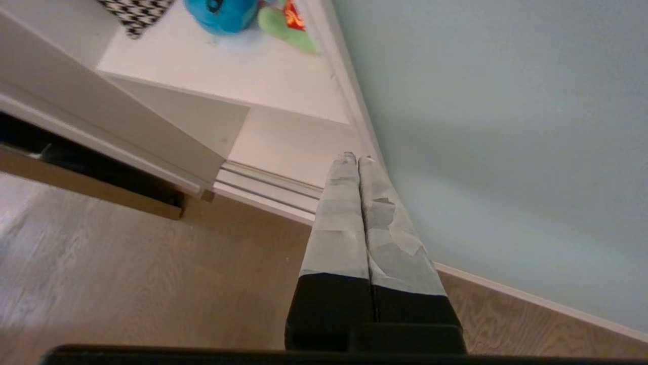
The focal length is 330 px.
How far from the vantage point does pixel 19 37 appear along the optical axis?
1.742ft

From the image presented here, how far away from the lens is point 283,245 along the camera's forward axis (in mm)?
1002

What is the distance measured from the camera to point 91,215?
1236 millimetres

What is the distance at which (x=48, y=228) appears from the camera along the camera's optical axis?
1.27m

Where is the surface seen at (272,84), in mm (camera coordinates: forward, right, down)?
(487, -81, -148)

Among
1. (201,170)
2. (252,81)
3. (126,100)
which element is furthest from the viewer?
(201,170)

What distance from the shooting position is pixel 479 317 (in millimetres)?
813

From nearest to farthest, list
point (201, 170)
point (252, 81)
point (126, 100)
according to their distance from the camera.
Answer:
point (252, 81) → point (126, 100) → point (201, 170)

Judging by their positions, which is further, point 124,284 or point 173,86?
point 124,284

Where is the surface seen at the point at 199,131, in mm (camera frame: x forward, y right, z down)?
(912, -358, -147)

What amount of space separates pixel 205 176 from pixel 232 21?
1.976ft

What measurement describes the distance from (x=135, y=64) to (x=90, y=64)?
11.1 centimetres

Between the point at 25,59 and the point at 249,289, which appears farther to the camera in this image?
the point at 249,289

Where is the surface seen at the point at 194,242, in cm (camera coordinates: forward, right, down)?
(108.4, -44.1, 19.5)

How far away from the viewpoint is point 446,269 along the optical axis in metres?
0.82

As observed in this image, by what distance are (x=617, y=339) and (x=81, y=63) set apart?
128.2cm

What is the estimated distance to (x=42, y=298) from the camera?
118.4 centimetres

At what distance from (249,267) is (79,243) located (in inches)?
28.51

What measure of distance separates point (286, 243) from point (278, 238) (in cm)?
3.3

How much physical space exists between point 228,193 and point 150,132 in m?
0.32

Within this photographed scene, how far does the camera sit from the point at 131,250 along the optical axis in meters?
1.14

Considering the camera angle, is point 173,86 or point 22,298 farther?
point 22,298

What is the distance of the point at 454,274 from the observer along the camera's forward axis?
82.3 centimetres
